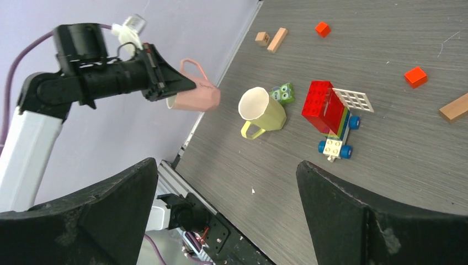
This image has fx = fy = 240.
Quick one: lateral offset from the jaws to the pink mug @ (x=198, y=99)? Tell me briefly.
From here, 6.9 centimeters to the left.
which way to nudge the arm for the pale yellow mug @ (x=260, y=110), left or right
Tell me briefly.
Hmm, right.
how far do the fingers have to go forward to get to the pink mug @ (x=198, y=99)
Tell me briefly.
Approx. 33.0 centimeters.
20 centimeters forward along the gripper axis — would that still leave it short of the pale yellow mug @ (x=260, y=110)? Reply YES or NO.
YES
